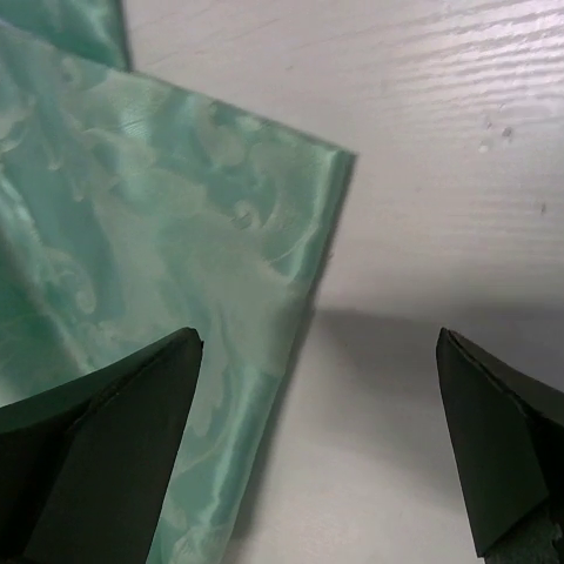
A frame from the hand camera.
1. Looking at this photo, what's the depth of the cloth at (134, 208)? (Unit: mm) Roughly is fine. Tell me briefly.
Roughly 237 mm.
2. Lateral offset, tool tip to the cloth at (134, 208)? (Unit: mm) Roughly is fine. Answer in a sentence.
That's 100 mm to the left.
